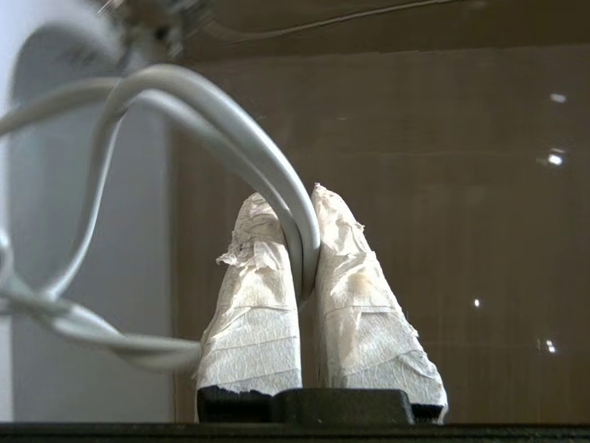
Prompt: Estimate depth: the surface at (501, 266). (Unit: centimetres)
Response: 125.5

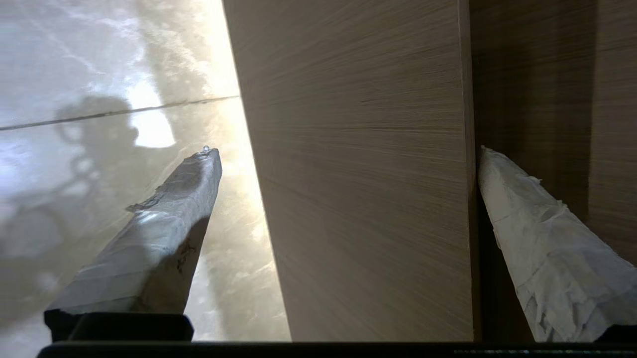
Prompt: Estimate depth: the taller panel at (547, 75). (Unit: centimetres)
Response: 9.9

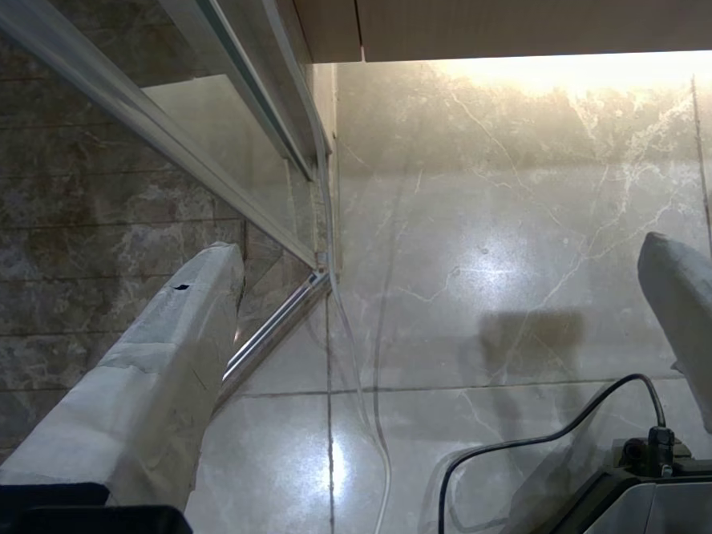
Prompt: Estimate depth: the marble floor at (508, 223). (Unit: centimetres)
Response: 81.2

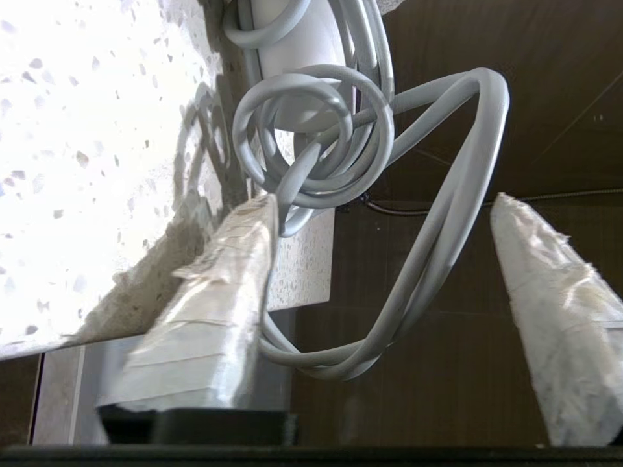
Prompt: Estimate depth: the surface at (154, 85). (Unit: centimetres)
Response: 10.7

